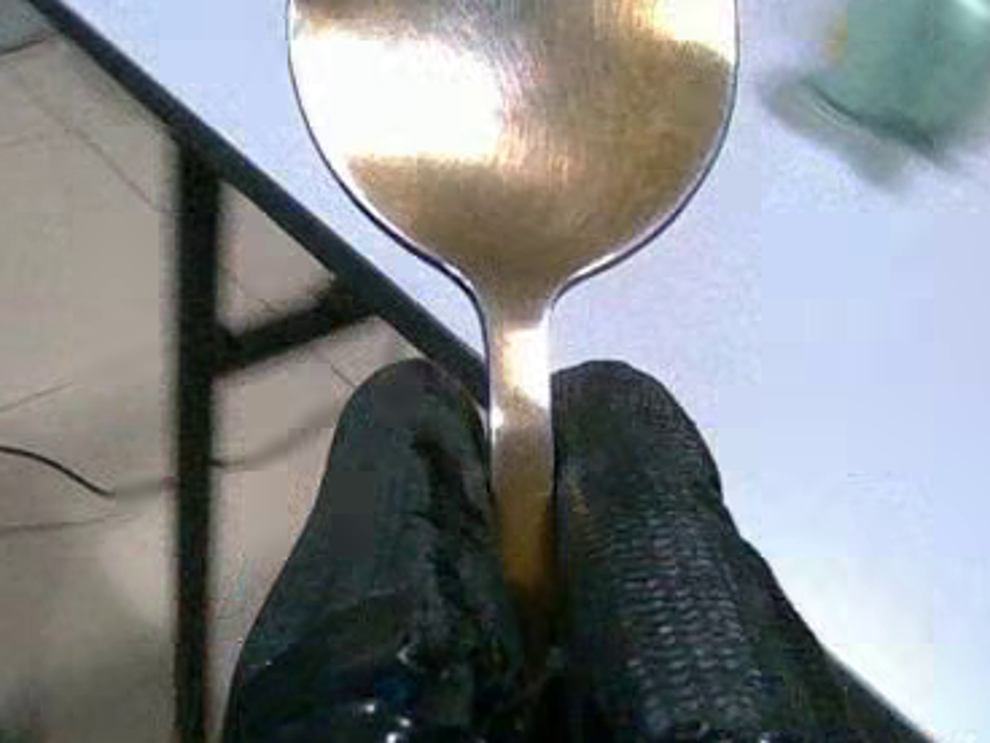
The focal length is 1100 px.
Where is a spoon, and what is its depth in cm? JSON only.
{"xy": [517, 22], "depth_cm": 11.4}
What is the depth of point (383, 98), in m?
0.115
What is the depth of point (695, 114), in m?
0.114
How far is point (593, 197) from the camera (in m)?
0.112
